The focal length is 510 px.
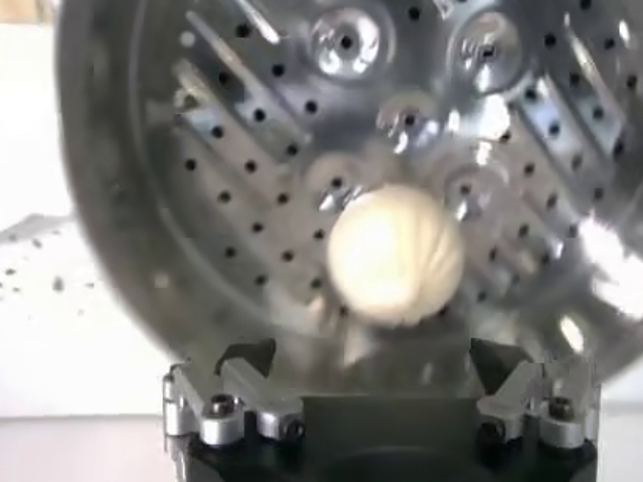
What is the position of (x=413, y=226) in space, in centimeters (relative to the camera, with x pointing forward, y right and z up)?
(26.1, 4.8, 0.8)

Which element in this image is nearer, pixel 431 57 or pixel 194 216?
pixel 431 57

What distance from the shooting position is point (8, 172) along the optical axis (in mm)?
426

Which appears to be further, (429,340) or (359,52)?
(429,340)

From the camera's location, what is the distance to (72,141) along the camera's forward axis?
0.720ft

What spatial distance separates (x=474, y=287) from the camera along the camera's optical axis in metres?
0.308

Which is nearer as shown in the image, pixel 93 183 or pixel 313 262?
pixel 93 183

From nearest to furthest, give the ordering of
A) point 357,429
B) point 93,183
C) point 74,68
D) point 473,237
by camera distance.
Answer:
point 357,429 → point 74,68 → point 93,183 → point 473,237

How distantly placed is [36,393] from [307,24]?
47.1 centimetres

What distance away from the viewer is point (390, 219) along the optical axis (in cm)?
26.2

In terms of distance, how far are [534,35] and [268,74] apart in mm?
140

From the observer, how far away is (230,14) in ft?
0.825

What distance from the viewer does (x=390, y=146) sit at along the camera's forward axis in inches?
11.11

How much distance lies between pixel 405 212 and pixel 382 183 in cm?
3.3

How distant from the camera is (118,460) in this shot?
0.495 metres

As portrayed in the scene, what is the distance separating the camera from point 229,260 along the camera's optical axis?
29.4 cm

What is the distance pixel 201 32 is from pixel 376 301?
0.162 meters

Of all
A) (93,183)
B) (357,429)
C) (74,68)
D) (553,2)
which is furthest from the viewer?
(553,2)

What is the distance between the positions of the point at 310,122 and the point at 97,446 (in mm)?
412

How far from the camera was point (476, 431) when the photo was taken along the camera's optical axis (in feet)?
0.484

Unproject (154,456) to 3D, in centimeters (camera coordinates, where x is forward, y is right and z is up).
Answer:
(49.8, -15.8, -20.3)

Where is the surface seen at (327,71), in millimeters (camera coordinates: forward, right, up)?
(265, 4, 88)

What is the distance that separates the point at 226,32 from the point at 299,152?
71 mm
